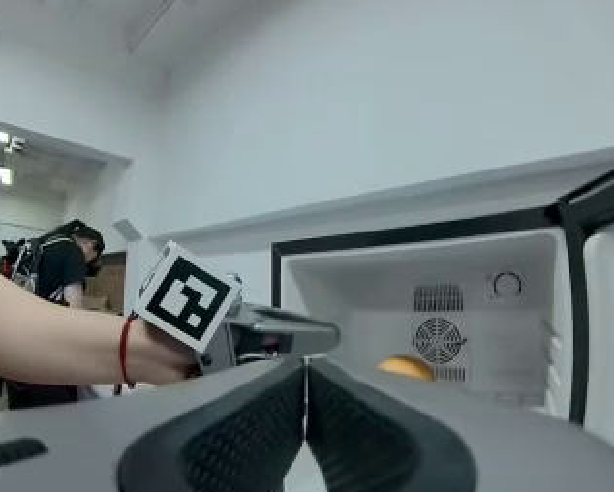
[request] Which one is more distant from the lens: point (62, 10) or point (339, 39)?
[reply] Looks like point (62, 10).
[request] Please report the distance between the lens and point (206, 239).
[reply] Close to 5.9 ft.
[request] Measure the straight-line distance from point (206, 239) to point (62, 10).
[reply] About 7.4 ft, straight-line.
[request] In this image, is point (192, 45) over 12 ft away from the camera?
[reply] No.
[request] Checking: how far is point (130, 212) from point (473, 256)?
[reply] roughly 7.6 ft
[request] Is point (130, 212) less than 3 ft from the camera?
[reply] No.
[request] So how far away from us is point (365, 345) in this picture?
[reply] It's roughly 1.9 ft from the lens.
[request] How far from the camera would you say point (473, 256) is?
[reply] 1.2 ft from the camera.
